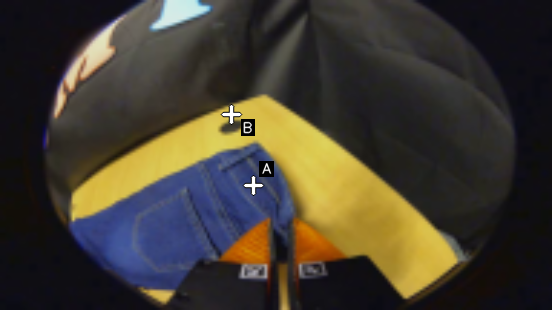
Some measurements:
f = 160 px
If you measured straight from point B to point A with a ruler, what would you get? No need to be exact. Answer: 26 cm
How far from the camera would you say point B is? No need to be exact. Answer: 37 cm
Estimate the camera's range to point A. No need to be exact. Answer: 18 cm
